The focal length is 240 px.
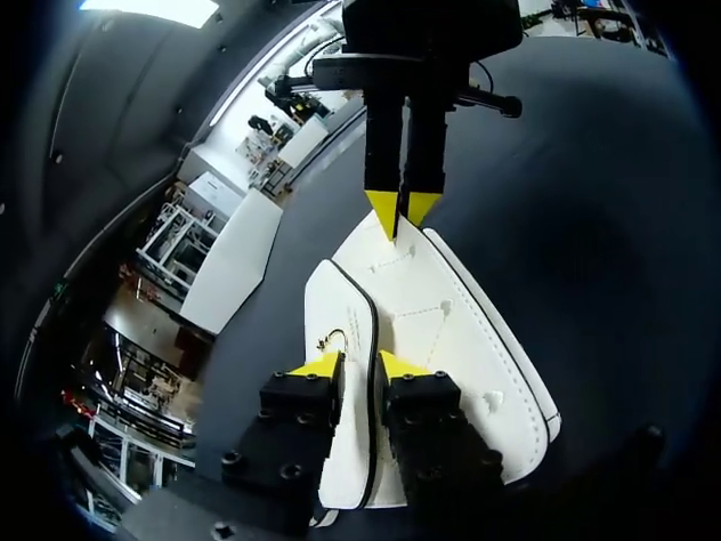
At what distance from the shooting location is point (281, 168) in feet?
16.852

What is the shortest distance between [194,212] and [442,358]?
17.579ft

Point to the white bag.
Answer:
(451,328)

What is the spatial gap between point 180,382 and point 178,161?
4826mm

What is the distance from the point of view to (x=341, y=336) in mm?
158

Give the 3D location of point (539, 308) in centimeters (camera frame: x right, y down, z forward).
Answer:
(11.2, 2.4, 12.0)

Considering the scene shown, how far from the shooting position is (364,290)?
0.167 meters

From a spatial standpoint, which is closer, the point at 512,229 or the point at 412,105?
the point at 412,105

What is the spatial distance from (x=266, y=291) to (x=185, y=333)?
4.217 m

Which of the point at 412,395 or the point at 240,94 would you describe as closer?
the point at 412,395

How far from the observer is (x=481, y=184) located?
8.22 inches

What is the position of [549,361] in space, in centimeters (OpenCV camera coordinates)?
(10.7, 5.2, 9.9)

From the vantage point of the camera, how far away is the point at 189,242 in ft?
11.007

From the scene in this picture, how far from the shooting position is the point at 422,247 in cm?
14.1

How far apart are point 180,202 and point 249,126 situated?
227.8cm

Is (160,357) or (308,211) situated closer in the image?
(308,211)

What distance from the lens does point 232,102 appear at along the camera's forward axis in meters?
4.034

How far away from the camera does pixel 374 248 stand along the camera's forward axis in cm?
18.2
